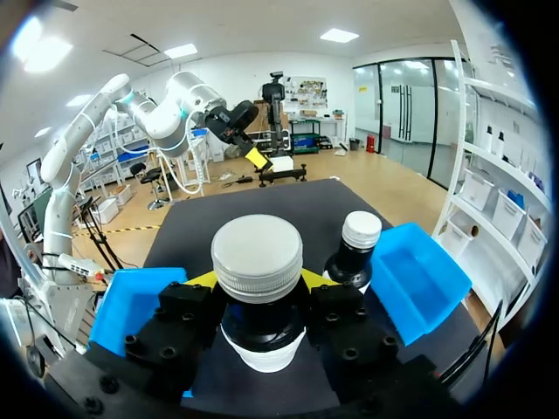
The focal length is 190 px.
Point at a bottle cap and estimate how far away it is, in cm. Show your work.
Pixel: (257, 249)
Opposite edges: (212, 259), (301, 259)
Apparent size = 301 − 212 = 89 px
Real size ≈ 4.0 cm
Distance from the camera = focal length × real size / apparent size = 190 × 4.0 / 89 = 8.5 cm
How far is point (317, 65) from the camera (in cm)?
342.8
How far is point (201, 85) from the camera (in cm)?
37.5
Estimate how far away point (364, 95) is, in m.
3.618
